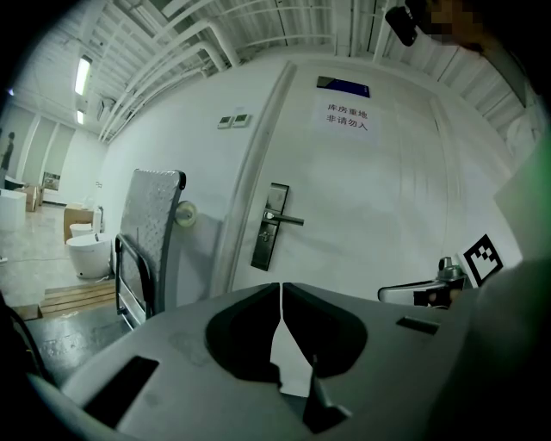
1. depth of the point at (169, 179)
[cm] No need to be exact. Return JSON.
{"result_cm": 41}
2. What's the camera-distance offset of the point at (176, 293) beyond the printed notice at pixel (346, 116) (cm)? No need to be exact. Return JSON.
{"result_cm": 17}
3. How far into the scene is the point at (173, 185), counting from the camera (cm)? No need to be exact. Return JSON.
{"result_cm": 40}
